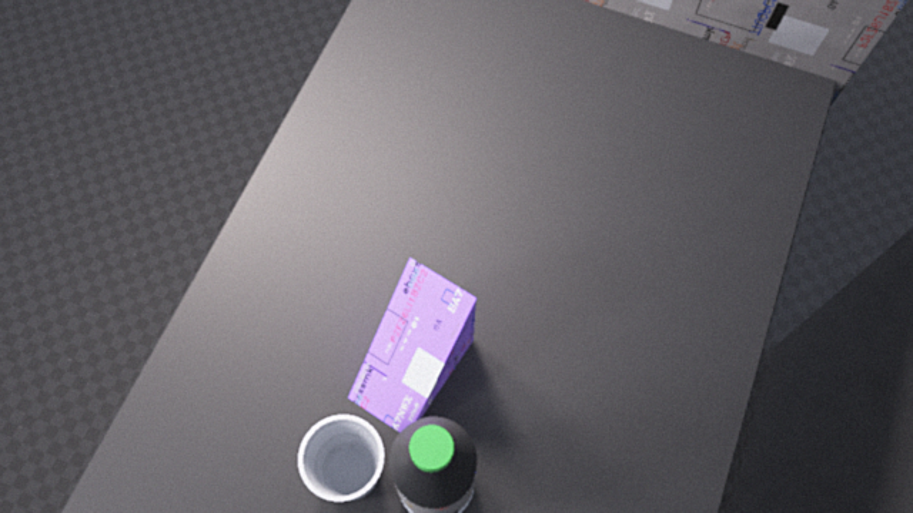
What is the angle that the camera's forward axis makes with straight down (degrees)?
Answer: 23 deg.
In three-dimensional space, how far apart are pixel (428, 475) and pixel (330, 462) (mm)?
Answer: 178 mm.
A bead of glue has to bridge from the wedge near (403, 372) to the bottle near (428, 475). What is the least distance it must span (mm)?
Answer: 17 mm.
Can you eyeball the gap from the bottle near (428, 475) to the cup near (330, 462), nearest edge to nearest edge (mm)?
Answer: 9 mm.
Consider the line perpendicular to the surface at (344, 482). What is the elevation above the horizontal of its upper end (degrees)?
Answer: 90 deg.
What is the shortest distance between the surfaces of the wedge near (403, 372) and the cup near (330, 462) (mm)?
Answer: 29 mm.
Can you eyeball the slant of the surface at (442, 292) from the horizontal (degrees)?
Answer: 46 deg.
